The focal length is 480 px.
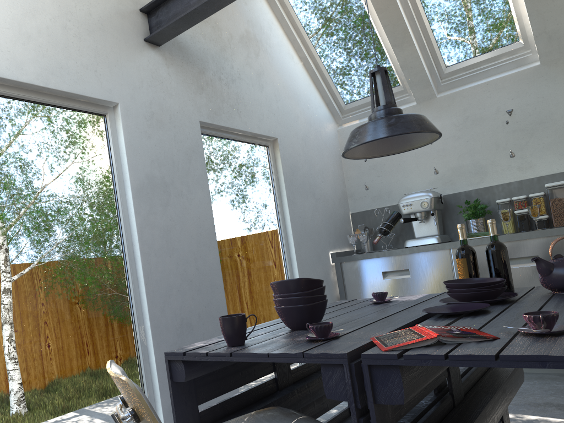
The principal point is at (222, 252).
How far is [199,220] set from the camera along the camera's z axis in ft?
10.5

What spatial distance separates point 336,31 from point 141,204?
9.10 feet

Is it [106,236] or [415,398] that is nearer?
[415,398]

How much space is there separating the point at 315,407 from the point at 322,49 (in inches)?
135

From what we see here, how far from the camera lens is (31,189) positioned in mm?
2435

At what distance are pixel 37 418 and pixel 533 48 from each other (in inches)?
175

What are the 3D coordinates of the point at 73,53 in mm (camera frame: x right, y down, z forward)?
(-802, -1086, 2631)

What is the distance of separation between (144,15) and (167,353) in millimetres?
2290

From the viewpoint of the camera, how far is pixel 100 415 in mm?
2556

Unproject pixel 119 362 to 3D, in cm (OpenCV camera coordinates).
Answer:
(-58, 61, 269)

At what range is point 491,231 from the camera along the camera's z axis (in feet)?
7.29

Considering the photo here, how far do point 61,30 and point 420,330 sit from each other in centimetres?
234

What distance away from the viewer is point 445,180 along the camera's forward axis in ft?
14.3

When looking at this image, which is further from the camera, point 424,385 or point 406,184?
point 406,184

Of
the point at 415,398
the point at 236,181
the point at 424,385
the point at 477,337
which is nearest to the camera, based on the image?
the point at 477,337

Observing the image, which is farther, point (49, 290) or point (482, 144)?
point (482, 144)

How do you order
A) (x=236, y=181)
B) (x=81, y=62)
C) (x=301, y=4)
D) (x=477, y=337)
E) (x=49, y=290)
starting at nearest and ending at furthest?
(x=477, y=337) < (x=49, y=290) < (x=81, y=62) < (x=236, y=181) < (x=301, y=4)

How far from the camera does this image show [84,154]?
8.87ft

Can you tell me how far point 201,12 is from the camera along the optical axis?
111 inches

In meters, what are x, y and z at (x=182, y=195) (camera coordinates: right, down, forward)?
(-0.26, -0.37, 3.12)

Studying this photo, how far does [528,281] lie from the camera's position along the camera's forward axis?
3.53 metres

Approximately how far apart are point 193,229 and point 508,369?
6.24 ft

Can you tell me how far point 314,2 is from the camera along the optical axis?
426 centimetres
